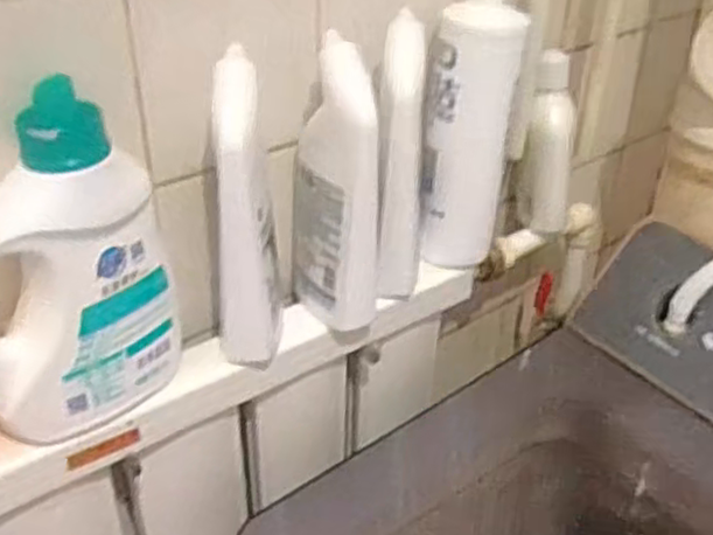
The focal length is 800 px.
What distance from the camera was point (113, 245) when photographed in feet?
1.749

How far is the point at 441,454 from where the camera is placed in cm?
93.4

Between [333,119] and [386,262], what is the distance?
0.151 m

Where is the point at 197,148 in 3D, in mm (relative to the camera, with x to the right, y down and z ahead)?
(-123, -92, 617)

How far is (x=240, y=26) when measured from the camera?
59.1 centimetres

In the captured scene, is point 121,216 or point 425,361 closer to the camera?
point 121,216

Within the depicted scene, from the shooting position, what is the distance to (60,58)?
1.694ft

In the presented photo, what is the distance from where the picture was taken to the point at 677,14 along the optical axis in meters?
0.934

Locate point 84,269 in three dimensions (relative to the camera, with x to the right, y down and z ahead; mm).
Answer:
(-179, 1, 524)

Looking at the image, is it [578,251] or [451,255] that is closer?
[451,255]

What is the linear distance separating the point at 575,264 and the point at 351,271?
37.5 centimetres

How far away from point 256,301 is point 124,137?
0.157 m

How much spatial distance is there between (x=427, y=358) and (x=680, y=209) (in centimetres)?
30.7

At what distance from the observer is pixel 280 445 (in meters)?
0.767

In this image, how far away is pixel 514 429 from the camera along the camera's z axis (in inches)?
37.32

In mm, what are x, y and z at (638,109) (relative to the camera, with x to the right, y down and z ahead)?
(352, -197, 991)

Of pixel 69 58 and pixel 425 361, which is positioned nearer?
pixel 69 58

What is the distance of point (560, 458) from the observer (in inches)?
36.80

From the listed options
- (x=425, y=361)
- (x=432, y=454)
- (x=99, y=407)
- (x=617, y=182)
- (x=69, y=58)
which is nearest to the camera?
(x=69, y=58)

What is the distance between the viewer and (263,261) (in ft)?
1.985

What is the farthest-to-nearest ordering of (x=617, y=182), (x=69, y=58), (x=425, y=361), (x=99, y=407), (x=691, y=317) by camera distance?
(x=617, y=182), (x=425, y=361), (x=691, y=317), (x=99, y=407), (x=69, y=58)

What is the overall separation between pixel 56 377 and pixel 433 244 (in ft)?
1.174

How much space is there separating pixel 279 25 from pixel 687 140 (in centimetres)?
44.6
